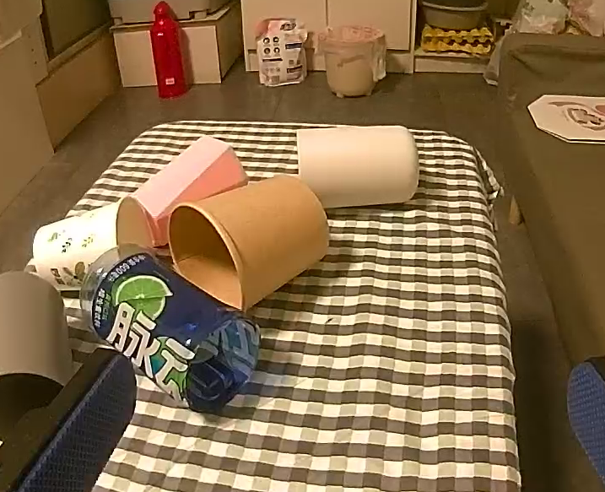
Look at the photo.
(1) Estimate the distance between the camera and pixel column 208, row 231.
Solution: 37.7 cm.
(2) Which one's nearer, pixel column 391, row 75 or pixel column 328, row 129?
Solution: Pixel column 328, row 129.
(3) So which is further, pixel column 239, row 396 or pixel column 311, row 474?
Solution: Pixel column 239, row 396.
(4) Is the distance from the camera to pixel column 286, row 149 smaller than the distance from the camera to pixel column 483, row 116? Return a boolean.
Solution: True
